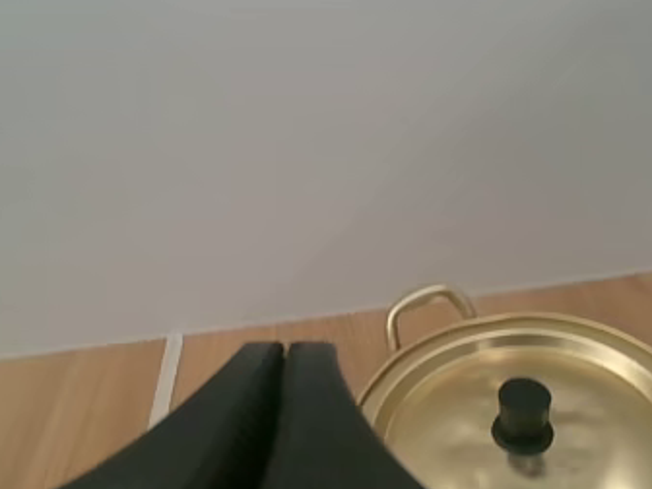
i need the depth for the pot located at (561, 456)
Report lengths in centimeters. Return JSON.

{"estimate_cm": 31.7}

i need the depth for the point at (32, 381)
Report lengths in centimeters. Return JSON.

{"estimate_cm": 52.0}

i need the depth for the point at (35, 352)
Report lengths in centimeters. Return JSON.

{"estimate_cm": 55.9}

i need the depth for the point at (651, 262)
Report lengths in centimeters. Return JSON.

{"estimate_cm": 53.5}

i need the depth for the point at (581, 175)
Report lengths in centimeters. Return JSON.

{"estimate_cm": 50.3}

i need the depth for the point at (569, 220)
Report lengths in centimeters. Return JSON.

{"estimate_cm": 52.4}

